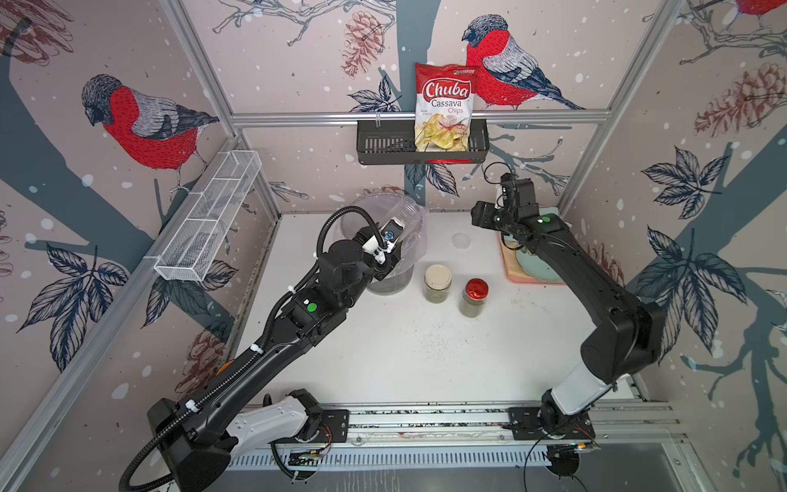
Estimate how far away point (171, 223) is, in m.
0.713
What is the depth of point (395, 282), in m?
0.949
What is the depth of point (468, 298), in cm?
85.9
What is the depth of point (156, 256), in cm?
64.2
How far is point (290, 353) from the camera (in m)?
0.450
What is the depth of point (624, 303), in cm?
46.6
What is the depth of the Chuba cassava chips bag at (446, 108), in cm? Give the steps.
Edge pixels: (446, 64), (446, 152)
True size ≈ 24.8 cm
Apparent size = 152 - 64 = 88 px
Focal length ≈ 300 px
Depth = focal length × true size / apparent size = 300 × 24.8 / 88 = 84.5 cm
